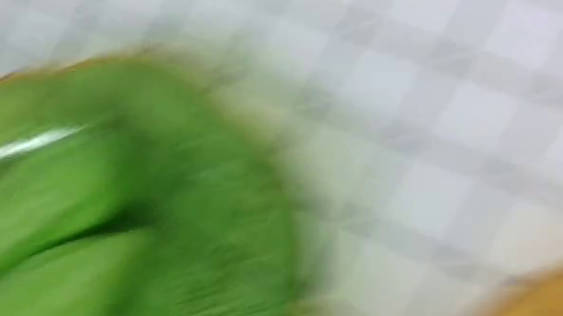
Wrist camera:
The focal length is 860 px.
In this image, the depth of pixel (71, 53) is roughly 0.462 meters.
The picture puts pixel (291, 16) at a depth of 0.426 meters.
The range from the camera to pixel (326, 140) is 0.401 meters.
